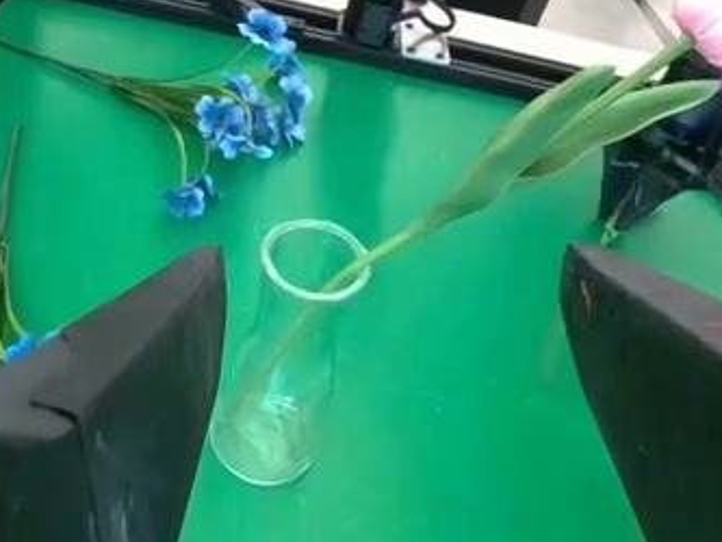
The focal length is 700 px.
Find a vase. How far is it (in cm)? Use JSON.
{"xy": [276, 389], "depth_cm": 33.7}
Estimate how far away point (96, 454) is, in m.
0.060
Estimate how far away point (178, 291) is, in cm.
8.6
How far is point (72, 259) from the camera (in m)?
0.448
